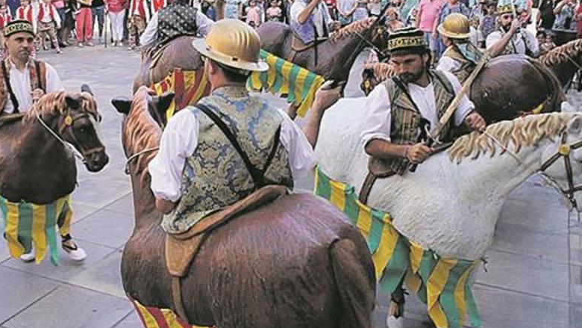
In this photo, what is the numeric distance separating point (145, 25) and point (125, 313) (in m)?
14.0

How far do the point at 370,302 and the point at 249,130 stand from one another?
33.0 inches

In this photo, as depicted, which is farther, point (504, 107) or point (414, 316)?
point (504, 107)

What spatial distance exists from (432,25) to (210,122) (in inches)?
455

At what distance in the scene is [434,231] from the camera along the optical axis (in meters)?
3.73

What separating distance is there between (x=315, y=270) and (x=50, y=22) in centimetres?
1503

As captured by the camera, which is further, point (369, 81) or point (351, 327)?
point (369, 81)

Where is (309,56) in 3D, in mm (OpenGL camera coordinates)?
(237, 1393, -8411)

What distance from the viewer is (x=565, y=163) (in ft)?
11.4

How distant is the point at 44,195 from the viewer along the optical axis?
4.67 meters

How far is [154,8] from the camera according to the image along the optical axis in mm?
16968

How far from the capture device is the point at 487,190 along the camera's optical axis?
3.66 meters

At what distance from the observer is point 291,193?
282cm

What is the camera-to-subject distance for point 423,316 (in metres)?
4.40

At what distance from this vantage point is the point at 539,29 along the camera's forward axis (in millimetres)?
13937

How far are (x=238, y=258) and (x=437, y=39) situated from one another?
11.5 meters

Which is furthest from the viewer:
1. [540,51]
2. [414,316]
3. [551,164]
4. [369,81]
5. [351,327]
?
[540,51]

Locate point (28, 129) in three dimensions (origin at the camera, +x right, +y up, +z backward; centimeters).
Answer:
(-183, 24, -449)

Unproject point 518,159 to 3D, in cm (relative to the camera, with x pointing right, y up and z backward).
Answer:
(124, 2, -356)

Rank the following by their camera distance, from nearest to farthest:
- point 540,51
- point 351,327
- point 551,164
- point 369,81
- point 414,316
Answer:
point 351,327 < point 551,164 < point 414,316 < point 369,81 < point 540,51

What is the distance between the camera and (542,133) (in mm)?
3507

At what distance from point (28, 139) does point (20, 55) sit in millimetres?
666

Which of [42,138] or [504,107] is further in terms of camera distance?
[504,107]
